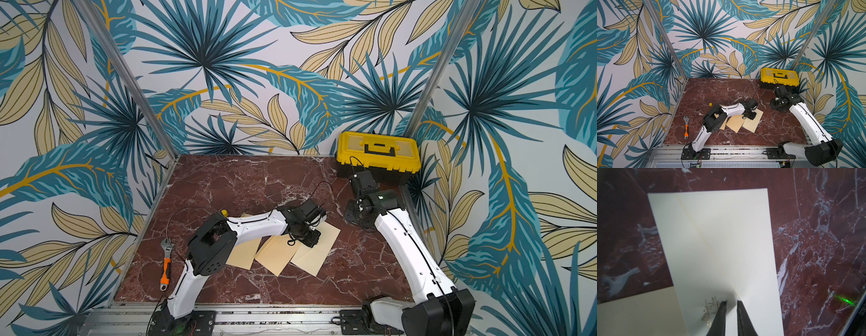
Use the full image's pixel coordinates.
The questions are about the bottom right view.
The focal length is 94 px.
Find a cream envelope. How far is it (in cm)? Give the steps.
Position in the image: (721, 232)
Opposite edges: (669, 269), (774, 257)
Size in the image = √((774 − 669)² + (269 − 257)²) = 106 px
Physical size ≈ 11.3 cm
Depth = focal length × physical size / size in the image = 94 × 11.3 / 106 = 10.0 cm
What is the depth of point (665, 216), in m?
0.078
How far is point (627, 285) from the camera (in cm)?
7.5
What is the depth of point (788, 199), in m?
0.116
